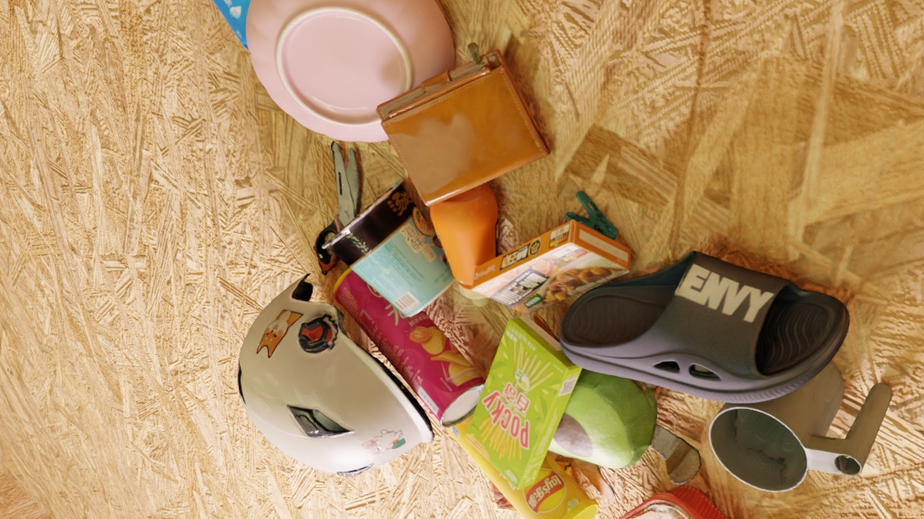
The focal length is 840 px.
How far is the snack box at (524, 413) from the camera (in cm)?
82.9
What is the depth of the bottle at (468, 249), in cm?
85.9
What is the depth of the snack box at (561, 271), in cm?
80.0
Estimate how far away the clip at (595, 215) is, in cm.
77.4
